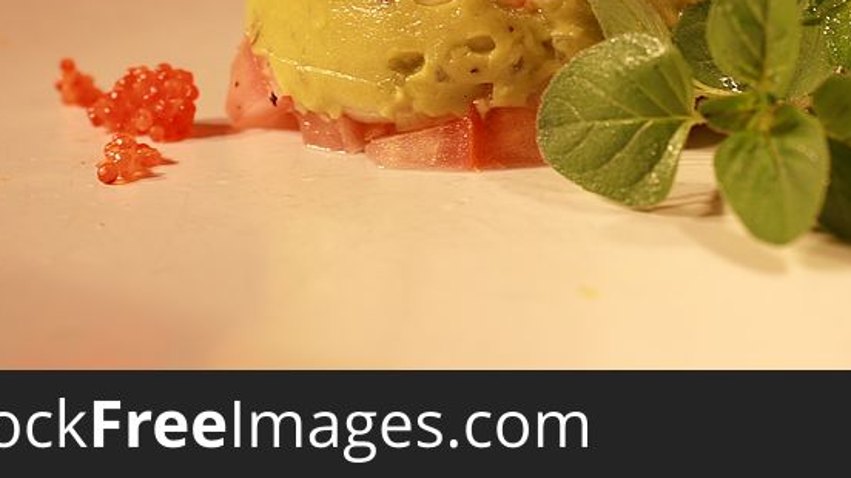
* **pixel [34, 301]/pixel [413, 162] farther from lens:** pixel [413, 162]
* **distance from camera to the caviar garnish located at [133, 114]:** 32.8 cm
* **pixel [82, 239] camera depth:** 28.8 cm
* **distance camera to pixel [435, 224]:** 29.2 cm
